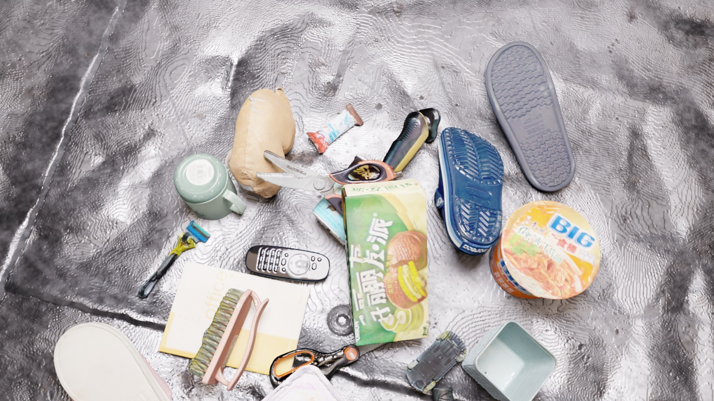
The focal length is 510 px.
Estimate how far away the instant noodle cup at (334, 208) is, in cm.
82.7
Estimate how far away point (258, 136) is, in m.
0.797
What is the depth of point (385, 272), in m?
0.724
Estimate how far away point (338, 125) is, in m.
0.893
